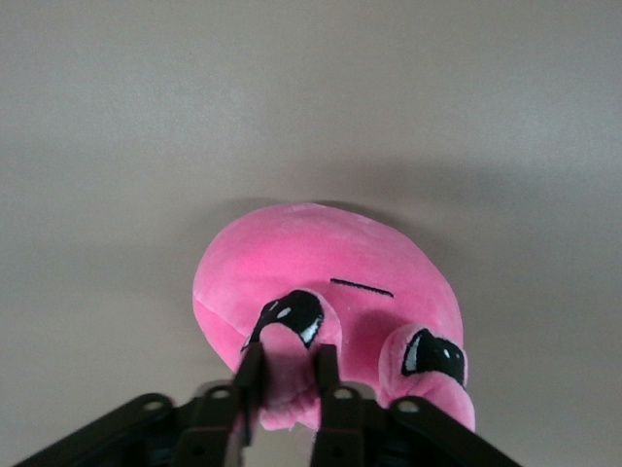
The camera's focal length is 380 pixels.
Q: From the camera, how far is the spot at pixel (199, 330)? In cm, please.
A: 34
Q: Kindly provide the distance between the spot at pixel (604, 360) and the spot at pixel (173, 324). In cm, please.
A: 40
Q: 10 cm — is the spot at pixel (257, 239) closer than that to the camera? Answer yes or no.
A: no
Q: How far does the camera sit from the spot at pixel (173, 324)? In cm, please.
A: 34
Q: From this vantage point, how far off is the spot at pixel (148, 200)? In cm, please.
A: 31
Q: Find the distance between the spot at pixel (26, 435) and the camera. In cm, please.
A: 37
